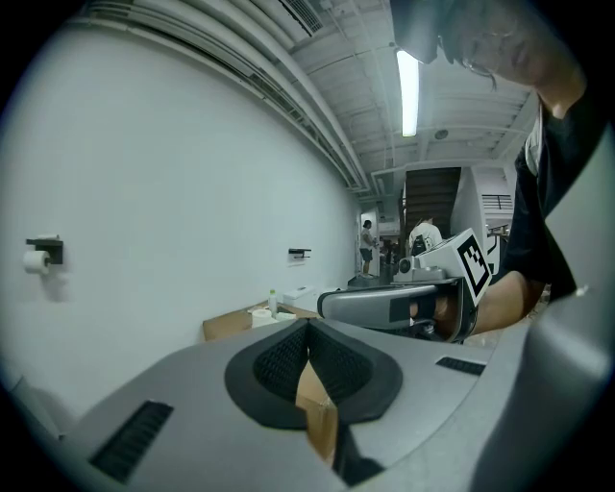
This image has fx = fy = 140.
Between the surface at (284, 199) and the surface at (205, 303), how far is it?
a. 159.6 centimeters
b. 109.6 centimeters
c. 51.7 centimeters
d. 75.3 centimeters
b
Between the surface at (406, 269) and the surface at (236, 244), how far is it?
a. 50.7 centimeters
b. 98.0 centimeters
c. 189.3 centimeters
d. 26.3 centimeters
b
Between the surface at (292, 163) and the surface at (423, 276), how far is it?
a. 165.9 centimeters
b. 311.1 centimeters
a
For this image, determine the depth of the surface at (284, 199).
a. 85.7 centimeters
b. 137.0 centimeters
b
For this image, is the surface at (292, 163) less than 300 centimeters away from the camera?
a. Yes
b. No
a
